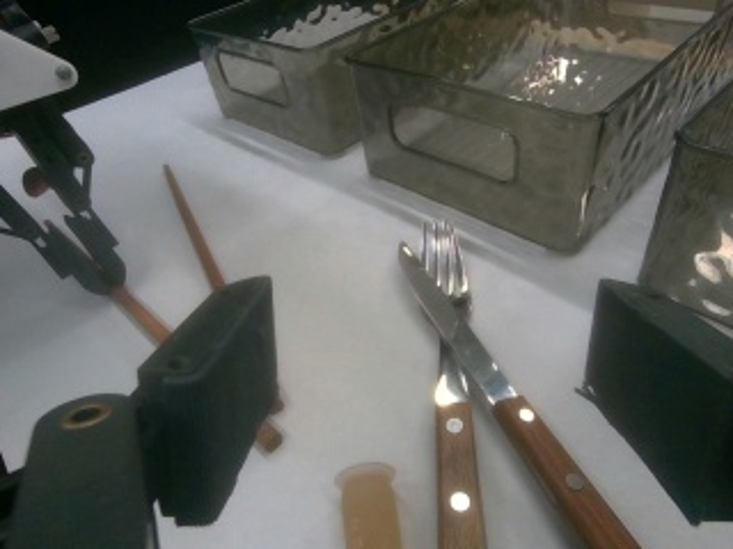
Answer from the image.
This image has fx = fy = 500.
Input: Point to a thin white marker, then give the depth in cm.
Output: I can't find the thin white marker in this picture.
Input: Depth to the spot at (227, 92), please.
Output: 40.9 cm
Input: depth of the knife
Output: 20.2 cm
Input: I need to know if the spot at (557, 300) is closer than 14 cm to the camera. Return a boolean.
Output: false
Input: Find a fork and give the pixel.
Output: (450, 264)
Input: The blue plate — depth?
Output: I don't see a blue plate.
